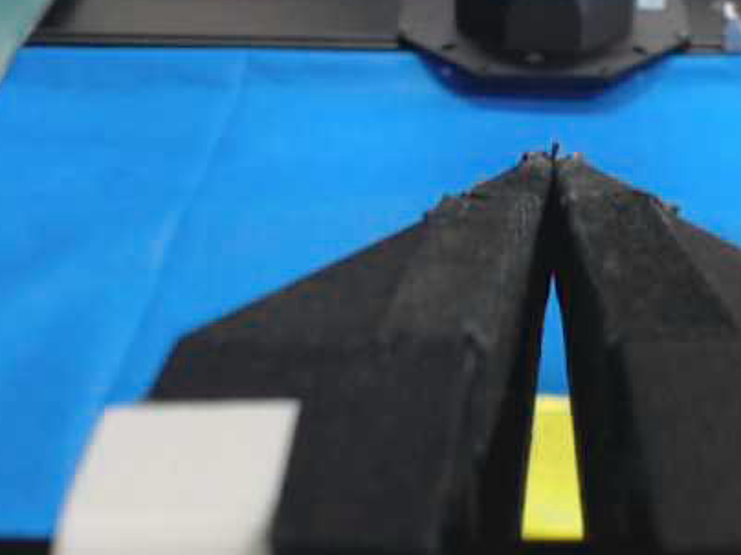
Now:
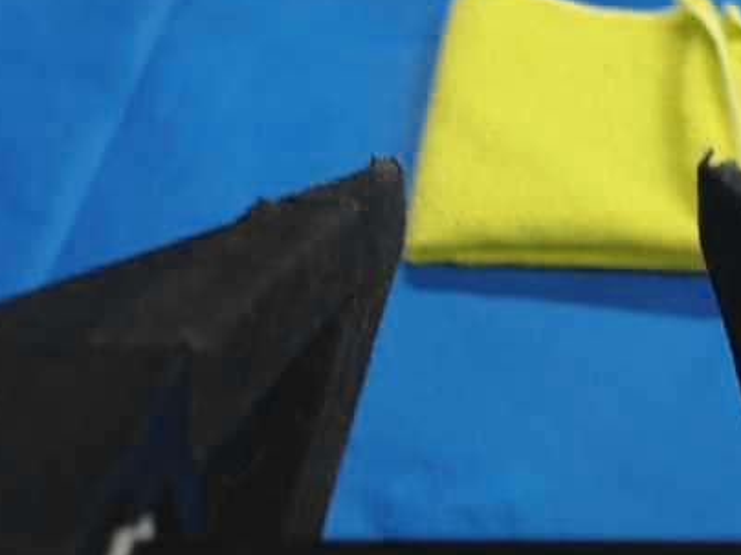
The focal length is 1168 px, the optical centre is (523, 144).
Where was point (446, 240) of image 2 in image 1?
out of view
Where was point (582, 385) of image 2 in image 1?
out of view
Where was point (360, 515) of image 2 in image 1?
out of view
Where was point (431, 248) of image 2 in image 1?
out of view
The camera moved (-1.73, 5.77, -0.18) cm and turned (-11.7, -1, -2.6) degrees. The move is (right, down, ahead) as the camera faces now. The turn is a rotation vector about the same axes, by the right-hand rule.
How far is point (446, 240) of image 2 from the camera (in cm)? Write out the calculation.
Same point in image 1: out of view, so can't triangulate
Depth ≈ 44.7 cm
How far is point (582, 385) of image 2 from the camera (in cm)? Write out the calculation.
Same point in image 1: out of view, so can't triangulate
Depth ≈ 41.4 cm
